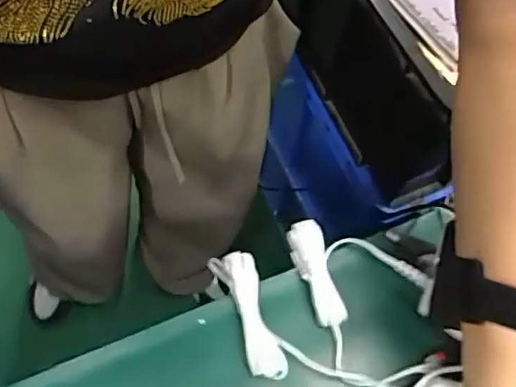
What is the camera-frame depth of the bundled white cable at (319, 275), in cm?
39.7
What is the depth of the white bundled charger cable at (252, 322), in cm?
38.3
